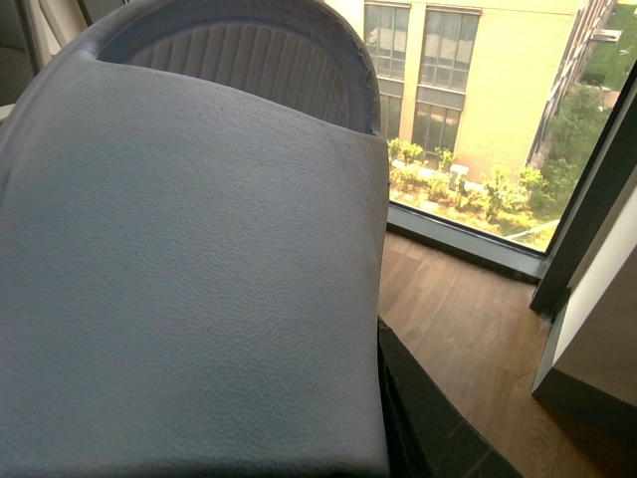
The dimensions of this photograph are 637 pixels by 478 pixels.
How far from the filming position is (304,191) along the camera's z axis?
6.9 cm

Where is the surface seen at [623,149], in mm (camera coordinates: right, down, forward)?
(498, -154, 641)

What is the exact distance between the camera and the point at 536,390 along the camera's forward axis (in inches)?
27.95

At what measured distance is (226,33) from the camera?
0.088 metres

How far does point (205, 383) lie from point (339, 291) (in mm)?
26

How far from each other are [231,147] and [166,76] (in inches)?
0.70

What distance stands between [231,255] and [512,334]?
885mm

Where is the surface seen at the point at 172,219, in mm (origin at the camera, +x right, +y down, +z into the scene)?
(-23, -4, 62)

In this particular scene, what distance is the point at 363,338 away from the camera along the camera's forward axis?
7.3cm

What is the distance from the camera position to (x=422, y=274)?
0.962 m

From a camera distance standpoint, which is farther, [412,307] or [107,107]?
[412,307]

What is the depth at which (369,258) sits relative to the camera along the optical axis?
3.08 inches

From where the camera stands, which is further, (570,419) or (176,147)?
(570,419)

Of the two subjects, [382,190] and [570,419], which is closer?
[382,190]

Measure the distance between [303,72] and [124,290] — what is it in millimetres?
65

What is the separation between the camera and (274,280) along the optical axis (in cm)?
6.3

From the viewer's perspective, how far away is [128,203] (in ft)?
0.206

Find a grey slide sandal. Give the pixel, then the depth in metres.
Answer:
(190,280), 0.061 metres
